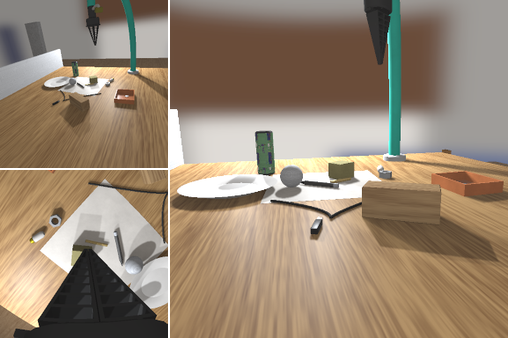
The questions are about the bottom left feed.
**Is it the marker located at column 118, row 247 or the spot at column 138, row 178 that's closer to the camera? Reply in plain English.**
The nearer to the camera, of the marker located at column 118, row 247 and the spot at column 138, row 178, is the spot at column 138, row 178.

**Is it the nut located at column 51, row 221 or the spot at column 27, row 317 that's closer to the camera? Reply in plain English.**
The nearer to the camera, of the nut located at column 51, row 221 and the spot at column 27, row 317, is the nut located at column 51, row 221.

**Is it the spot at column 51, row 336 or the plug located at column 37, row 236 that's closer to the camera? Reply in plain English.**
The nearer to the camera, of the spot at column 51, row 336 and the plug located at column 37, row 236, is the spot at column 51, row 336.

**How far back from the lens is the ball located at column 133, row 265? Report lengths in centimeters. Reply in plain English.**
The camera sees the ball located at column 133, row 265 at a depth of 46.1 cm.

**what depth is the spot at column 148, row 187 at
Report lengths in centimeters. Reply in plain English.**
The distance from the camera to the spot at column 148, row 187 is 42.0 cm.

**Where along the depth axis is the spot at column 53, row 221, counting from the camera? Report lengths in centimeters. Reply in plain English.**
The spot at column 53, row 221 sits 45.8 cm from the camera.

